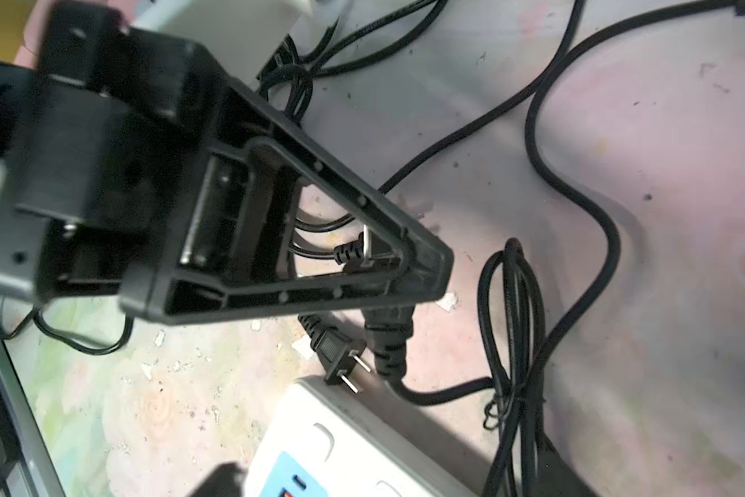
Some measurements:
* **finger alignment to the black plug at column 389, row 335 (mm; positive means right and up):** (4, 1)
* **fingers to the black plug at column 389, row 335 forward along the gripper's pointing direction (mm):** 52
